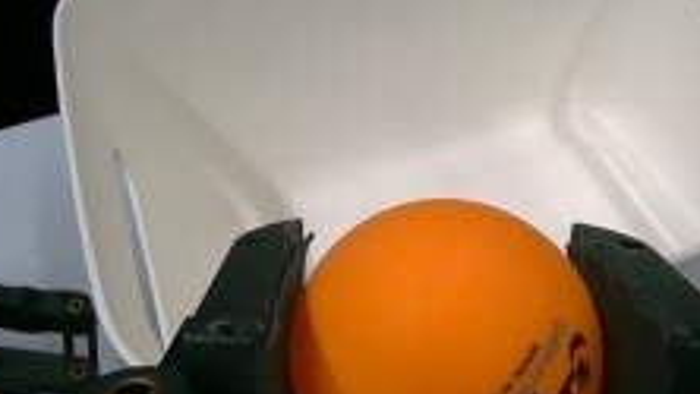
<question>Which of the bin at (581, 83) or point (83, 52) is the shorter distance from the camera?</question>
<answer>Point (83, 52).</answer>
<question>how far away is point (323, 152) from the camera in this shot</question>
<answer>13.6 inches.</answer>
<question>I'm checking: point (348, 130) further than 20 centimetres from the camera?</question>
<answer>Yes.</answer>
